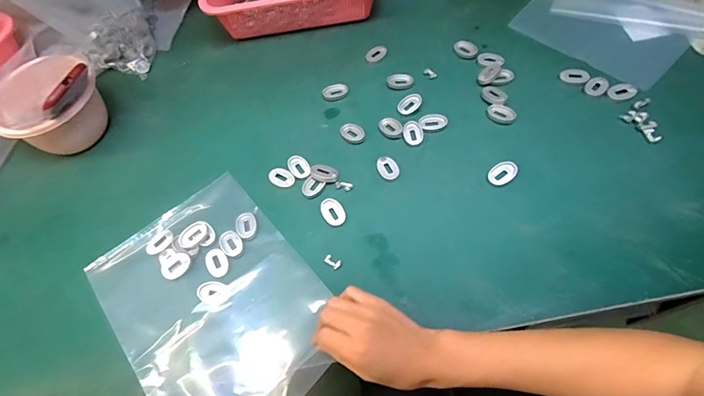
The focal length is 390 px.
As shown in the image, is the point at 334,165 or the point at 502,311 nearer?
the point at 502,311

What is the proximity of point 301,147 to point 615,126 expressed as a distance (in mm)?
422

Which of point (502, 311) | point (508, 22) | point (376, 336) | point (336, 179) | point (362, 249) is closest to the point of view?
point (376, 336)

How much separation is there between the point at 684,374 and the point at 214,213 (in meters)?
0.492

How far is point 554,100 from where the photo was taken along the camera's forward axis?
0.566m

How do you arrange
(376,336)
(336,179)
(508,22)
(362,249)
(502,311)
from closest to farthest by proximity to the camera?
1. (376,336)
2. (502,311)
3. (362,249)
4. (336,179)
5. (508,22)

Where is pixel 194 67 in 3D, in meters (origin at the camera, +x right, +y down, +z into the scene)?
(-0.275, -0.226, 0.673)

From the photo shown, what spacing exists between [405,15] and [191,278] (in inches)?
22.30

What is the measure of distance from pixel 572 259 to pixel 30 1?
75.5 cm

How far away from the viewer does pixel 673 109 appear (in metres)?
0.541

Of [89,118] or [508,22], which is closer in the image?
[89,118]

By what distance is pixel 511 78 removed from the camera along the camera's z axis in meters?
0.595

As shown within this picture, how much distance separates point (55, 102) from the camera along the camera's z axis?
48.3cm

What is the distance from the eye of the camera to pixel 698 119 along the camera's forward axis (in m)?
0.528

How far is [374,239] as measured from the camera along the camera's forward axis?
0.479m

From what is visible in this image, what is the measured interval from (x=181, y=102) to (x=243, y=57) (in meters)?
0.130

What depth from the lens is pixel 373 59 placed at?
25.43 inches

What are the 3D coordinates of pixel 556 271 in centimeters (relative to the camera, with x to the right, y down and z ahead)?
(22.8, 8.3, 44.5)

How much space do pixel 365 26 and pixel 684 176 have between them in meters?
0.513

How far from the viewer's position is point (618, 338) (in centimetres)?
33.0

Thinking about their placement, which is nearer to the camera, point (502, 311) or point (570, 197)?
point (502, 311)

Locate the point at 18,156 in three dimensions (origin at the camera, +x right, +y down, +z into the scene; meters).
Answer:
(-0.515, -0.065, 0.579)

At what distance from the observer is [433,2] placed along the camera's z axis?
724 mm
